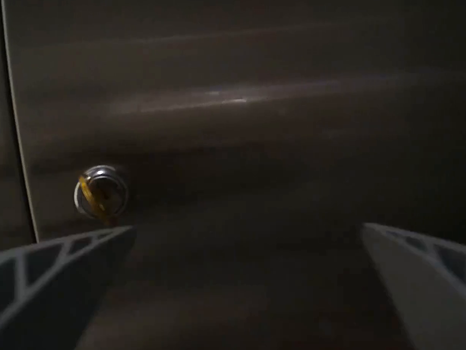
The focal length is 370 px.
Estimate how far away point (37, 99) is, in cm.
12.5
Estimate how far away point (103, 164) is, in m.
0.14
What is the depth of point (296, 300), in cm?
17.6
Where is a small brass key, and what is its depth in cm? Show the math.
Pixel: (104, 199)
Edge pixels: (92, 218), (111, 166)
Size in the image = sqrt((111 - 92)^2 + (218 - 166)^2) = 55 px
Actual size: about 2.1 cm
Distance from the camera = focal length * actual size / size in the image = 370 * 2.1 / 55 = 14.1 cm
